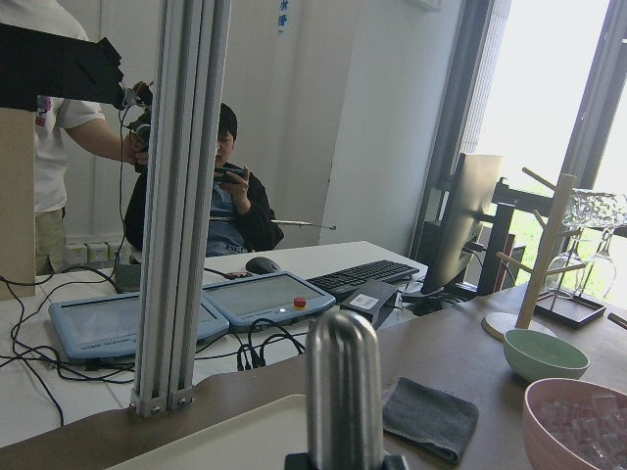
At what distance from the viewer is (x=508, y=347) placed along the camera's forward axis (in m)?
0.76

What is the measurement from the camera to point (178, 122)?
0.46m

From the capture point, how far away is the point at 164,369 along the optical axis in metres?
0.53

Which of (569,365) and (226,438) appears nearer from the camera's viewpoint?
(226,438)

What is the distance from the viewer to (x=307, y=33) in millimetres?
2400

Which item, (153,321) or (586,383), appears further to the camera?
(586,383)

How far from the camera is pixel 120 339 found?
0.83 m

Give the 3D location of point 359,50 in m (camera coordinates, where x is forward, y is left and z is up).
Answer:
(2.290, -0.227, 0.942)

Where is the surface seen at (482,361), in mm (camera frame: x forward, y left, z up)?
(801, -296, -219)

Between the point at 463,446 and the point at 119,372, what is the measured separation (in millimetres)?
559

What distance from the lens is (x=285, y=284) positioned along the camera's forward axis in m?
1.20

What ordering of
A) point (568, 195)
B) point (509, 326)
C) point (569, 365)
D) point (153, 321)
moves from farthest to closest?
1. point (509, 326)
2. point (568, 195)
3. point (569, 365)
4. point (153, 321)

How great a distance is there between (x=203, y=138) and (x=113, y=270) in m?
0.72

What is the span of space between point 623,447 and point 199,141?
58.4cm

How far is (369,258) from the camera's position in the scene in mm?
1656

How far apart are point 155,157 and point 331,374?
38.7 centimetres

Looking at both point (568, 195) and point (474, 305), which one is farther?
point (474, 305)

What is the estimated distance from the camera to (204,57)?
1.478ft

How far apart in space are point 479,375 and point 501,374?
0.04m

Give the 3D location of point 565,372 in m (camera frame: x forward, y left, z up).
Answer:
(0.701, -0.388, -0.208)

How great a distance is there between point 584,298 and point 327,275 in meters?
0.69

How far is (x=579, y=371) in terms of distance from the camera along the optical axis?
703 millimetres

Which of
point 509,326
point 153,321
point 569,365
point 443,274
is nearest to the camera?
point 153,321
